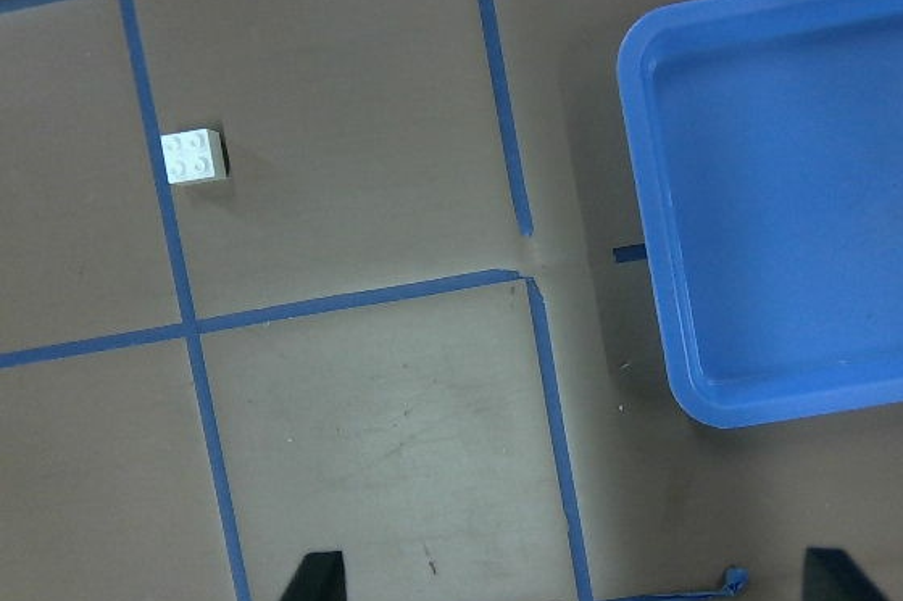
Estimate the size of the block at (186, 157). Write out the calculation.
Actual span ≈ 3.7 cm
Edges: (166, 161), (223, 152)
Span in the image = √((223 - 166)² + (161 - 152)²) = 58 px
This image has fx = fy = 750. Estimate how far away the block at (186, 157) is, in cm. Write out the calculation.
Depth = focal length × actual span / span in the image = 750 × 3.7 / 58 = 47.8 cm
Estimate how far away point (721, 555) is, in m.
0.516
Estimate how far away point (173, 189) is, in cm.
51.9
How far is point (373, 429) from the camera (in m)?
0.523
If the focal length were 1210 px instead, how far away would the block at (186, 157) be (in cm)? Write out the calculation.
Depth = focal length × actual span / span in the image = 1210 × 3.7 / 58 = 77.2 cm
